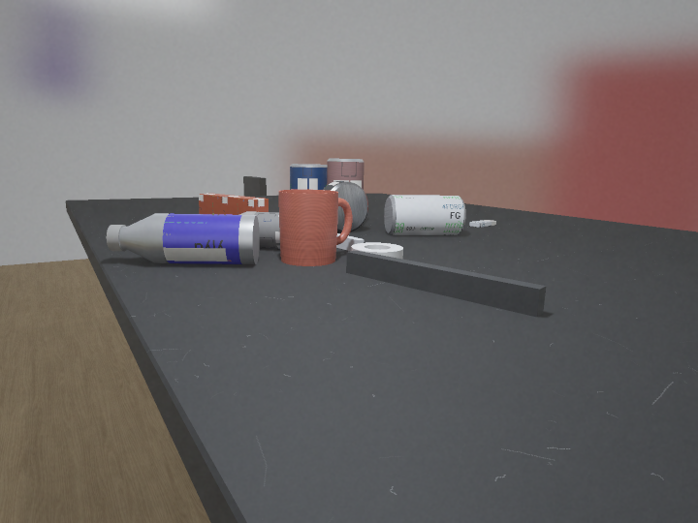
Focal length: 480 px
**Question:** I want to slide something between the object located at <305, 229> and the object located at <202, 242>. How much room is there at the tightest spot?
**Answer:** Approx. 2.5 cm

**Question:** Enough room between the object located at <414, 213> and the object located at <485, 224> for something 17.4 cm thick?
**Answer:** No

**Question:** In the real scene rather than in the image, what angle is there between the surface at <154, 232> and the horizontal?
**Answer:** Approx. 68 degrees

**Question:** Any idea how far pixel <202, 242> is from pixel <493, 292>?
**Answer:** Approx. 30.8 cm

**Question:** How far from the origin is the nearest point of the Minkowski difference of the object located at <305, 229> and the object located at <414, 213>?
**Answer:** Approx. 15.6 cm

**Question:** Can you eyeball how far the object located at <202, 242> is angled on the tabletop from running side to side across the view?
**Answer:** Approx. 3 degrees

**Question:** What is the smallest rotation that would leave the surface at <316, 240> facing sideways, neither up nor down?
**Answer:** Approx. 2 degrees

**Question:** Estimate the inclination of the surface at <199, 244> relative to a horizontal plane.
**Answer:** Approx. 87 degrees

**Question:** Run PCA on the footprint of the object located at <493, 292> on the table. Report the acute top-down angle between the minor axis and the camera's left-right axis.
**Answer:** Approx. 49 degrees

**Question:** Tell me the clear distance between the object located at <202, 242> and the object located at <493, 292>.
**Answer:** Approx. 10.3 cm

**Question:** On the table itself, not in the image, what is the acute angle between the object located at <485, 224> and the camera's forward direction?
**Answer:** Approx. 47 degrees

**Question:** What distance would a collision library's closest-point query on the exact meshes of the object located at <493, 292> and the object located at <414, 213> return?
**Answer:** Approx. 24.0 cm

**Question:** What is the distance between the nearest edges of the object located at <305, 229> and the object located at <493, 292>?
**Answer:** Approx. 4.1 cm

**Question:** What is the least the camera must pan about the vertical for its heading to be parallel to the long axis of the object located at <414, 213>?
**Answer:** Approx. 81 degrees

